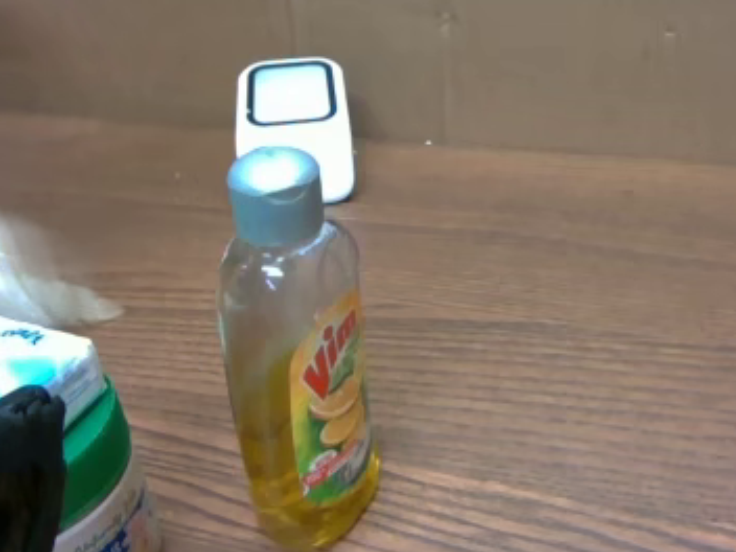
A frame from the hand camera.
Estimate the distance between the camera and the bottle. Give it in cm. Answer in a sentence.
=> By my estimate, the bottle is 23.6 cm from the camera.
Relative to the gripper, is the bottle on the left? Write 1 for yes and 0 for no.
=> 1
